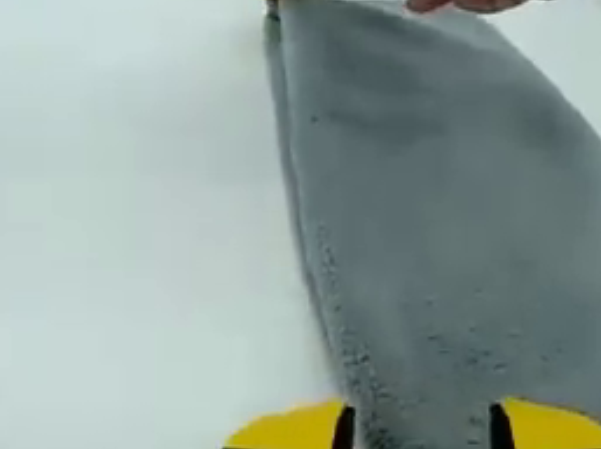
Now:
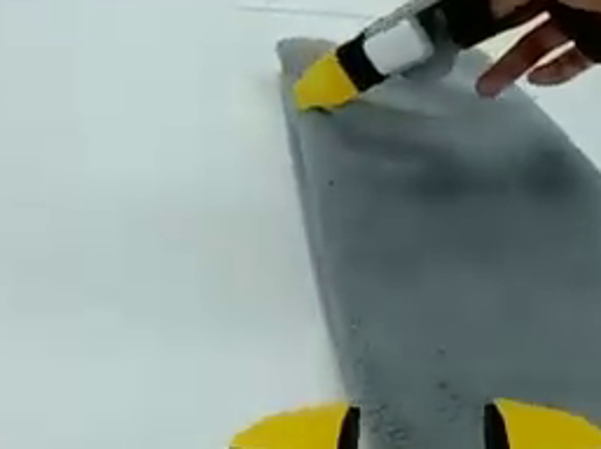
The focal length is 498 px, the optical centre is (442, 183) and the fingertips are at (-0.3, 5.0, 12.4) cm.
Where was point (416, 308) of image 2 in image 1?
[401, 252]
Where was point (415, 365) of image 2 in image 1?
[400, 316]
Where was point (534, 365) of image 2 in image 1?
[526, 320]
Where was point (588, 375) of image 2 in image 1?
[582, 333]
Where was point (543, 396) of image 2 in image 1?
[540, 367]
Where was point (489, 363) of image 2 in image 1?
[479, 316]
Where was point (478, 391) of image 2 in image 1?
[468, 346]
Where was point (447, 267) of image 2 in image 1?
[434, 212]
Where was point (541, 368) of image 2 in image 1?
[533, 323]
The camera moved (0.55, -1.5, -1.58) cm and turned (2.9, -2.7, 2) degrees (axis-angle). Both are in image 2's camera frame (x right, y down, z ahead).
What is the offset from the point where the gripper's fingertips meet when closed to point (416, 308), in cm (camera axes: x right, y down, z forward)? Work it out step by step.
Match in image 1: (401, 252)
Lens distortion: too large to triangulate
Depth: about 19.6 cm
Right of the camera = (x - centre x) * depth / focal length = (416 - 442) * 19.6 / 498 = -1.0 cm
Down from the camera = (y - centre y) * depth / focal length = (308 - 183) * 19.6 / 498 = 4.9 cm
Offset = (right, down, depth) - fingertips = (-1.0, 4.9, 19.6) - (-0.3, 5.0, 12.4) = (-0.7, -0.1, 7.2) cm
Between the fingers? no
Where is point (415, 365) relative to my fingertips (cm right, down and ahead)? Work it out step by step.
Match in image 1: (400, 316)
Lens distortion: too large to triangulate
Depth: about 17.4 cm
Right of the camera: about -1.0 cm
Down from the camera: about 6.7 cm
Offset = (right, down, depth) - fingertips = (-1.0, 6.7, 17.4) - (-0.3, 5.0, 12.4) = (-0.7, 1.7, 5.0) cm
Between the fingers? no
